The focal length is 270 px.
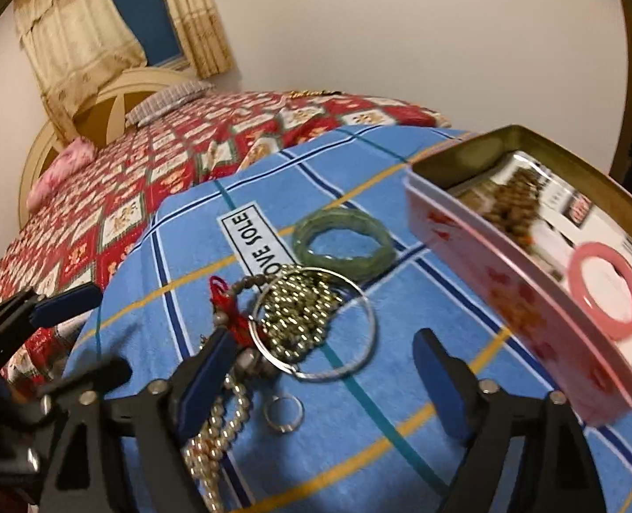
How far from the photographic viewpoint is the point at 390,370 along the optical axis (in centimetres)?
11.7

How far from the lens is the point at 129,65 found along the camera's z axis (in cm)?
120.2

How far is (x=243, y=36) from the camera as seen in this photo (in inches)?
61.01

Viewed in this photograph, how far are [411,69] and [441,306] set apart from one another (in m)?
1.427

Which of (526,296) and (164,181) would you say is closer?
(526,296)

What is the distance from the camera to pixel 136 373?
13.1 cm

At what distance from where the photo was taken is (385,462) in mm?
87

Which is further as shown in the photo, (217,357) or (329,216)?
(329,216)

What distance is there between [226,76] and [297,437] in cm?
232.0

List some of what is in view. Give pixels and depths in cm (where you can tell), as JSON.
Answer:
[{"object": "green jade bangle", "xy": [342, 244]}, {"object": "table", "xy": [373, 466], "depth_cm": 8.6}, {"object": "cream pearl strand", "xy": [214, 435]}, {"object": "thin silver wire bangle", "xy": [313, 325]}, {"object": "red knotted cord", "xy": [227, 308]}, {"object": "pink ring bangle", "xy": [606, 294]}]

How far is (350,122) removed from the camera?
1.203 ft

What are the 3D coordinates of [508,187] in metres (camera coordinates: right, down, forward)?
(0.135, -0.049, 0.149)

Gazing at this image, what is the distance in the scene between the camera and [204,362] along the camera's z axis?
0.084 metres

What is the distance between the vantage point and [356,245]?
178mm

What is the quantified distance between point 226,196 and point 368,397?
0.198 m

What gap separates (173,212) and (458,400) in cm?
25.2

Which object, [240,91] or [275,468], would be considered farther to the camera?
[240,91]

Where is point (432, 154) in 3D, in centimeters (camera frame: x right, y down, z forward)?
(7.5, -6.6, 15.5)
